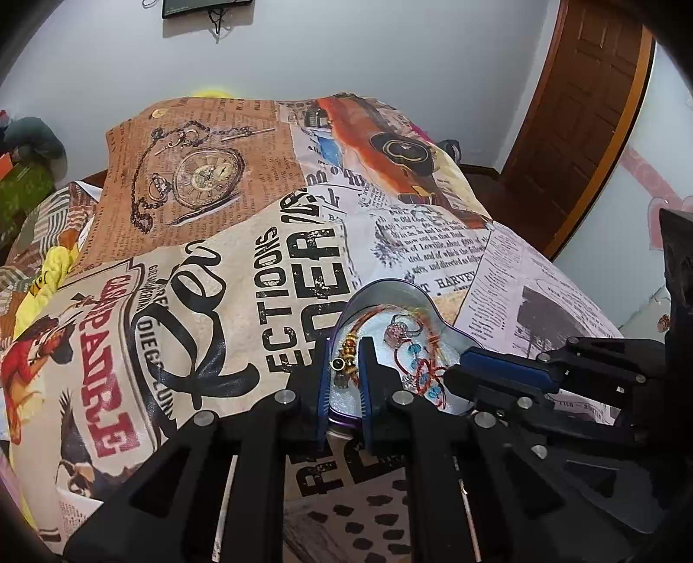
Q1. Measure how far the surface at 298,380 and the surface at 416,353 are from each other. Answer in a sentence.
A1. The surface at 298,380 and the surface at 416,353 sit about 3.2 inches from each other.

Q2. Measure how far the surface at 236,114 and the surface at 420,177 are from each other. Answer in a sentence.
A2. The surface at 236,114 and the surface at 420,177 sit about 16.8 inches from each other.

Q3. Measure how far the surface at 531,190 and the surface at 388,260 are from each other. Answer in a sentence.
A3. The surface at 531,190 and the surface at 388,260 sit about 76.7 inches from each other.

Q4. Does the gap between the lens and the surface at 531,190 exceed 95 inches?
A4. Nope.

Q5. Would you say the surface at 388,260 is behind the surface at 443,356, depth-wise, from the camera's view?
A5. Yep.

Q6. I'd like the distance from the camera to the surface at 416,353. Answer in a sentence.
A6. The camera depth at the surface at 416,353 is 5.8 inches.

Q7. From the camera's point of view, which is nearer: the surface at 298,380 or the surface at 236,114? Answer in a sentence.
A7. Out of the surface at 298,380 and the surface at 236,114, closest to the camera is the surface at 298,380.

